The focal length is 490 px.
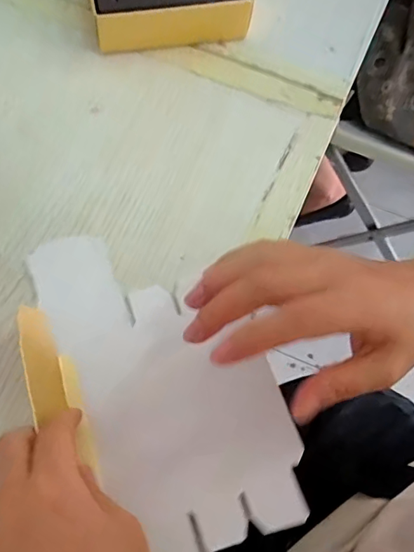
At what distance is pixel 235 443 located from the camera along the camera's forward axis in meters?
0.267

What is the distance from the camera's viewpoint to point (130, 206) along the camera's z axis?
13.60 inches

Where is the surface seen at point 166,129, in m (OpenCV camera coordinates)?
(-0.032, -0.102, 0.378)

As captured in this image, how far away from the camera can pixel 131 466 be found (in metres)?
0.261

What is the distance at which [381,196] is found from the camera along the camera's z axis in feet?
4.072

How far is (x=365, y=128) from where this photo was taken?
79.6 cm

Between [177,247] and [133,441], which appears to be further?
[177,247]

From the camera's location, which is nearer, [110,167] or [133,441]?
[133,441]

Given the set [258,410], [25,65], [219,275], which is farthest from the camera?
[25,65]

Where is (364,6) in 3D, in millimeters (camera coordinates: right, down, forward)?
(125, -214, 457)

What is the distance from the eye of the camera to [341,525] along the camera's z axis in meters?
0.361

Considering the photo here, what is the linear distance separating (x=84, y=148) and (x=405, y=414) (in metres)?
0.353

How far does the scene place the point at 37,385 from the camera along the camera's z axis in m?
0.255

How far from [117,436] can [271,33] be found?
12.97 inches

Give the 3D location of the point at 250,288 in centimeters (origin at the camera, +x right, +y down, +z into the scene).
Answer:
(1.9, 0.7, 23.2)

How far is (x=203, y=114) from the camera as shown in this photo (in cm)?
38.4

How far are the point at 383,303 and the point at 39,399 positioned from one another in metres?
0.180

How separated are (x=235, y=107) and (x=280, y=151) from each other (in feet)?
0.156

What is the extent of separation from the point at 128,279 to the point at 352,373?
148 mm

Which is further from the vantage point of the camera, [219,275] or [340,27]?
[340,27]

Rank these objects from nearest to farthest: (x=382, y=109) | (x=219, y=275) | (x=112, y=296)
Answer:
(x=219, y=275) < (x=112, y=296) < (x=382, y=109)

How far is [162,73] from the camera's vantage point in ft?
1.290
